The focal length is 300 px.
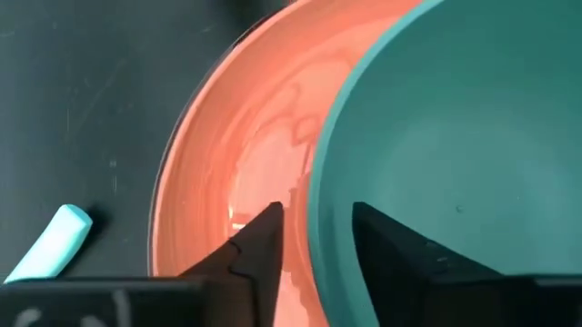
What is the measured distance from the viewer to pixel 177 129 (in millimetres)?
150

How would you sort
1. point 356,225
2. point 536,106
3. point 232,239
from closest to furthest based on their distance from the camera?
1. point 232,239
2. point 356,225
3. point 536,106

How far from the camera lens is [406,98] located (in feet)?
0.39

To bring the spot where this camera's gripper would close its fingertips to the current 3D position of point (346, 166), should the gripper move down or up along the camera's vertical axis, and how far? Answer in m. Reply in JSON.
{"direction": "up", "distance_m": 0.019}

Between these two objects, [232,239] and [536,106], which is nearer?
[232,239]

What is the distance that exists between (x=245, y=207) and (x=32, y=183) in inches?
4.63

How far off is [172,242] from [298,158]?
66 mm

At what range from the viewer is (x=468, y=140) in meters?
0.13

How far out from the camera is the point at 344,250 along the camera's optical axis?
0.11 meters

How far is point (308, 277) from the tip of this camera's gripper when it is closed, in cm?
3.7

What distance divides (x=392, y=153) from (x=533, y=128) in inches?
2.46

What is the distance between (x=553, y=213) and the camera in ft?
0.42

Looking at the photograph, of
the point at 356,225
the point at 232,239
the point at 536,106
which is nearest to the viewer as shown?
the point at 232,239

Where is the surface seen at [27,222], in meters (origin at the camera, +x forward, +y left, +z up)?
(0.152, 0.138, -0.029)

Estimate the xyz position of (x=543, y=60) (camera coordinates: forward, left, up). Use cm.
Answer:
(11.6, -9.9, 4.2)

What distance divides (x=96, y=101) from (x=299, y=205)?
12.0 centimetres

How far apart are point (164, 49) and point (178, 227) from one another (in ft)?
0.31

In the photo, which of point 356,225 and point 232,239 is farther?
point 356,225

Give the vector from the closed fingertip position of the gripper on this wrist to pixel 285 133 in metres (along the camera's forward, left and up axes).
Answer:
(0.026, 0.014, 0.034)

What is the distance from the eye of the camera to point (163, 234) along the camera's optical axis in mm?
124

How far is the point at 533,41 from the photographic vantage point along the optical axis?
0.368 feet

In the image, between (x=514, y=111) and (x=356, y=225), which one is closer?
(x=356, y=225)

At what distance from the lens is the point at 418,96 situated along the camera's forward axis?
12.2 centimetres

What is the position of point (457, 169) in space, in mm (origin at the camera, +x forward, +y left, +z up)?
(131, -73, -2)

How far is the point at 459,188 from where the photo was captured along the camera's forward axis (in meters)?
0.13

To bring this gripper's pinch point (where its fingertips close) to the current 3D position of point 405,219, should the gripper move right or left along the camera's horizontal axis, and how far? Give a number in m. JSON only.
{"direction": "right", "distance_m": 0.039}

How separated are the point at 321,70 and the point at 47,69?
147mm
